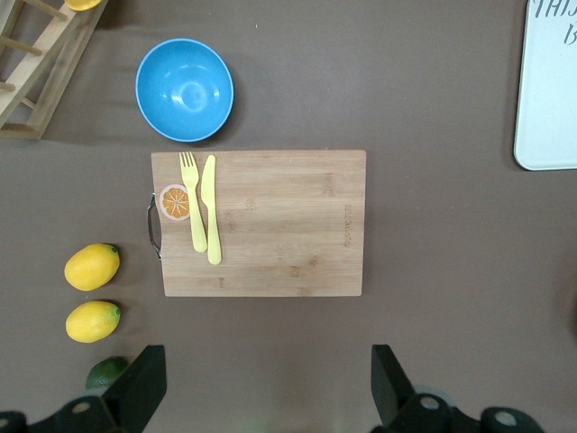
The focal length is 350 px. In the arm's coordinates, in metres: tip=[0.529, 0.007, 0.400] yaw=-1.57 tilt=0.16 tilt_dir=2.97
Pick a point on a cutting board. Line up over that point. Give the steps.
Cutting board: at (291, 205)
Spot straight below the gripper: (291, 197)
Offset right in the image ≈ 0.000 m
Offset up in the image ≈ -0.011 m
Image right, in the arm's axes = (cos(yaw), sin(yaw)) = (cos(-1.57), sin(-1.57)) = (0.001, -1.000)
Image up, in the arm's axes = (-sin(yaw), cos(yaw)) = (1.000, 0.001)
Move = offset right * image right + offset up * image up = 0.000 * (0.001, -1.000) + (-0.011) * (1.000, 0.001) = (-0.011, 0.000) m
Target = tip + move = (0.529, 0.007) + (-0.011, 0.000) = (0.518, 0.007) m
Length of the move = sqrt((-0.011)^2 + 0.000^2) = 0.011 m
Lined up already (within 0.02 m)? 0.011 < 0.02, so yes
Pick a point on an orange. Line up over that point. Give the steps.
Orange: at (173, 200)
Spot straight below the gripper: (291, 197)
Offset right in the image ≈ -0.185 m
Offset up in the image ≈ 0.000 m
Image right, in the arm's axes = (cos(yaw), sin(yaw)) = (cos(-1.57), sin(-1.57)) = (0.001, -1.000)
Image up, in the arm's axes = (-sin(yaw), cos(yaw)) = (1.000, 0.001)
Move = offset right * image right + offset up * image up = -0.185 * (0.001, -1.000) + 0.000 * (1.000, 0.001) = (0.000, 0.185) m
Target = tip + move = (0.529, 0.007) + (0.000, 0.185) = (0.529, 0.192) m
Length of the move = sqrt(0.000^2 + 0.185^2) = 0.185 m
Lined up already (within 0.02 m)? 0.185 >= 0.02, so no
